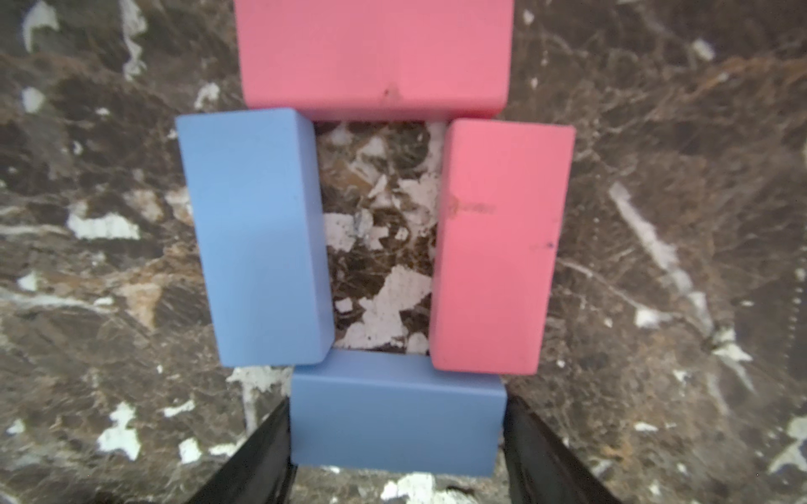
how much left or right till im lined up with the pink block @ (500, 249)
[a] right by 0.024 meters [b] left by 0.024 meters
a

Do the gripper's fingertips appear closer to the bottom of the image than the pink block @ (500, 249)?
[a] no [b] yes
b

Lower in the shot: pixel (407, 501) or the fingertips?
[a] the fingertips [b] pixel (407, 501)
b

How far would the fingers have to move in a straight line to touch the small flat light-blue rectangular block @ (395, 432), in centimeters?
1.6 centimeters.

